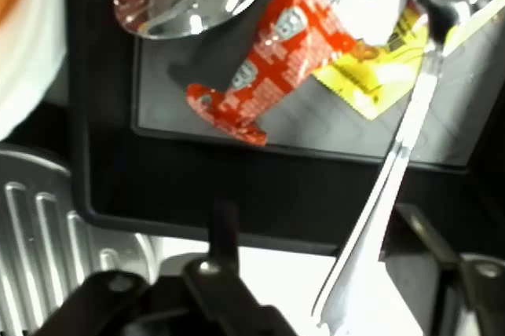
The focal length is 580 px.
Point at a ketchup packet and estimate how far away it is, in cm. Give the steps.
Location: (301, 39)
Opposite edges: (216, 127), (329, 2)
Apparent span = sqrt((329 - 216)^2 + (127 - 2)^2) = 169 px
Real span ≈ 5.7 cm
Depth = focal length * real span / apparent span = 580 * 5.7 / 169 = 19.6 cm
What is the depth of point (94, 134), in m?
0.185
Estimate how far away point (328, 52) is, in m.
0.195
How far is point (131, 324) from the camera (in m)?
0.111
